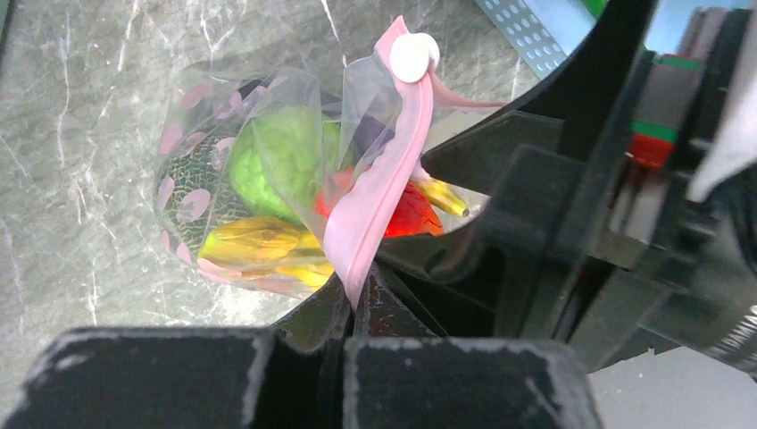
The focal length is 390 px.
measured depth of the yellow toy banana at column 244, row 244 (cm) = 21.0
